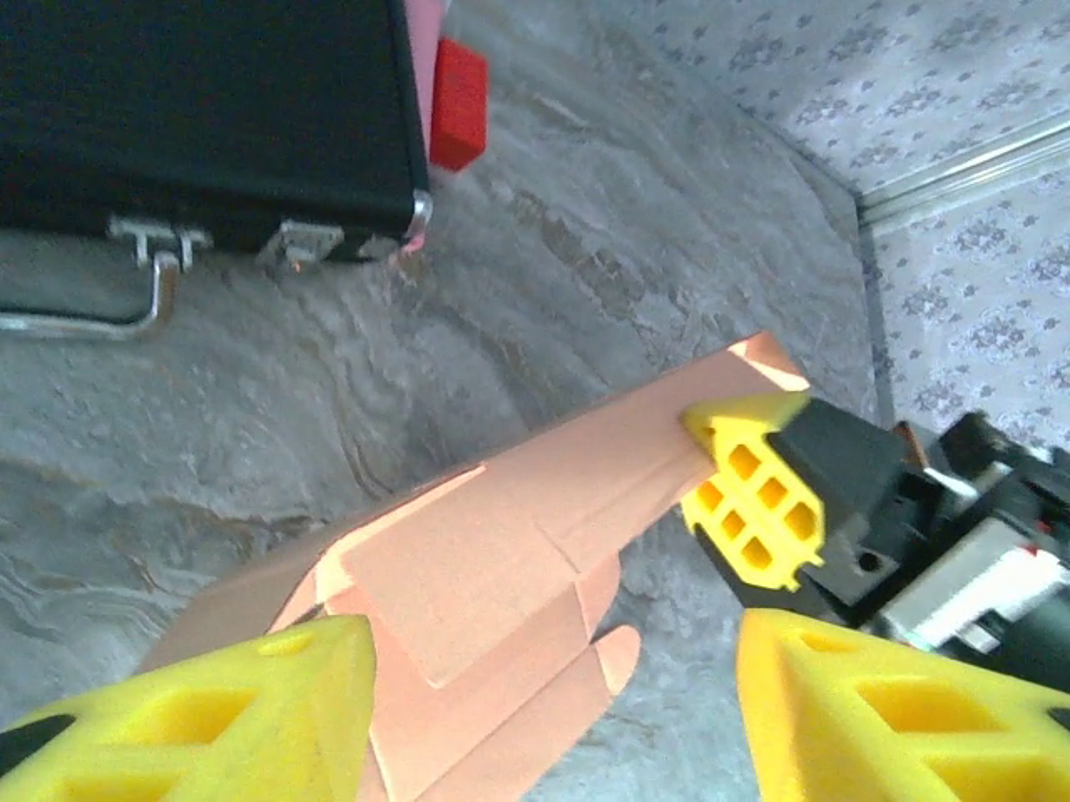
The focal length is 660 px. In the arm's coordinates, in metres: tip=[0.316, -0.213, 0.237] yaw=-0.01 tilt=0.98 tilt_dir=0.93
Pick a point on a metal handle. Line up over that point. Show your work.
Metal handle: at (30, 324)
Where the gripper would land: (181, 617)
Gap right in the picture ≈ -0.066 m
Gap up in the picture ≈ 0.100 m
Picture right, in the arm's axes = (cos(yaw), sin(yaw)) = (cos(-0.01), sin(-0.01)) = (1.000, -0.010)
Picture up, in the arm's axes = (-sin(yaw), cos(yaw)) = (0.010, 1.000)
Move = gap right · picture right + gap up · picture up = -0.066 · (1.000, -0.010) + 0.100 · (0.010, 1.000) = (-0.065, 0.101) m
New position = tip + move = (0.316, -0.213) + (-0.065, 0.101) = (0.251, -0.112) m
Distance to move = √((-0.065)² + 0.101²) = 0.120 m
Already lined up (within 0.02 m)? 0.120 ≥ 0.02, so no
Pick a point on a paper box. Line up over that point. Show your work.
Paper box: at (485, 577)
Where the gripper would land: (181, 617)
Gap right in the picture ≈ 0.026 m
Gap up in the picture ≈ 0.012 m
Picture right, in the arm's axes = (cos(yaw), sin(yaw)) = (cos(-0.01), sin(-0.01)) = (1.000, -0.010)
Picture up, in the arm's axes = (-sin(yaw), cos(yaw)) = (0.010, 1.000)
Move = gap right · picture right + gap up · picture up = 0.026 · (1.000, -0.010) + 0.012 · (0.010, 1.000) = (0.026, 0.012) m
New position = tip + move = (0.316, -0.213) + (0.026, 0.012) = (0.342, -0.201) m
Distance to move = √(0.026² + 0.012²) = 0.029 m
Already lined up (within 0.02 m)? 0.029 ≥ 0.02, so no
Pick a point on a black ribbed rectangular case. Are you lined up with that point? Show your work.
Black ribbed rectangular case: at (228, 117)
Where the gripper would land: (181, 617)
Gap right in the picture ≈ -0.025 m, ignoring height (the point only appears right of the landing spot because of the viewpoint)
Gap up in the picture ≈ 0.173 m
Picture right, in the arm's axes = (cos(yaw), sin(yaw)) = (cos(-0.01), sin(-0.01)) = (1.000, -0.010)
Picture up, in the arm's axes = (-sin(yaw), cos(yaw)) = (0.010, 1.000)
Move = gap right · picture right + gap up · picture up = -0.025 · (1.000, -0.010) + 0.173 · (0.010, 1.000) = (-0.023, 0.173) m
New position = tip + move = (0.316, -0.213) + (-0.023, 0.173) = (0.293, -0.040) m
Distance to move = √((-0.023)² + 0.173²) = 0.175 m
Lined up (within 0.02 m)? 0.175 ≥ 0.02, so no
